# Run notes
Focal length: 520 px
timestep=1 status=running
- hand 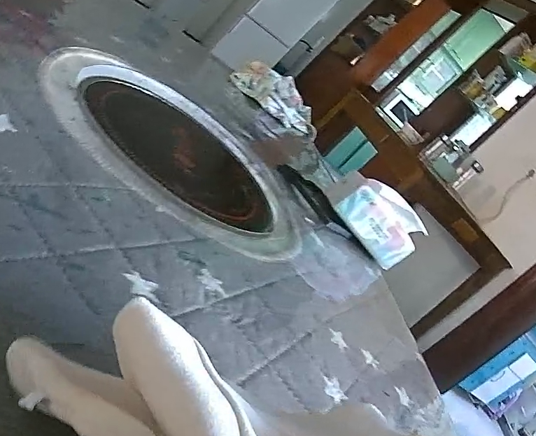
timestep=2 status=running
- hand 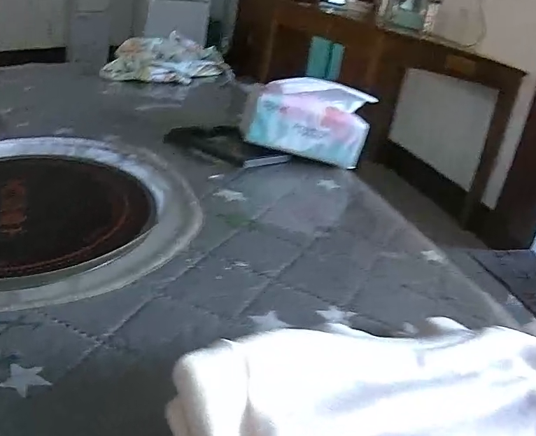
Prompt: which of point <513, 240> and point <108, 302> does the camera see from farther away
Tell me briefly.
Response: Point <513, 240>.

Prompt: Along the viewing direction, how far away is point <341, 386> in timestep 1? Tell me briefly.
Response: Around 37.4 centimetres.

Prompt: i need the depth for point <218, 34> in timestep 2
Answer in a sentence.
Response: Its depth is about 409.0 centimetres.

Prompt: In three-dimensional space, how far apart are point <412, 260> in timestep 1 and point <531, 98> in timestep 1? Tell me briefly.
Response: Close to 114.3 centimetres.

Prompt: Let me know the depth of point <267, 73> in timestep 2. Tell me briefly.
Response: Roughly 233.8 centimetres from the viewpoint.

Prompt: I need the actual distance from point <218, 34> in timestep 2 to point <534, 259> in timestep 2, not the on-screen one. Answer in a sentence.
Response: My estimate is 300.8 centimetres.

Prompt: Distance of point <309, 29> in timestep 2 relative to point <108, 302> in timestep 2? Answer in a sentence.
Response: The distance is about 184.9 centimetres.

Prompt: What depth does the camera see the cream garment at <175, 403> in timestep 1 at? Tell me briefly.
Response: Around 11.5 centimetres.

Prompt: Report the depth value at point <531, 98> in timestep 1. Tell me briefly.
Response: 254.9 centimetres.

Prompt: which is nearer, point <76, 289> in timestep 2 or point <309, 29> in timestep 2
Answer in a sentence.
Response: The closer one is point <76, 289> in timestep 2.

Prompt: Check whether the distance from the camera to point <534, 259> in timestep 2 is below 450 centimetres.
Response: Yep

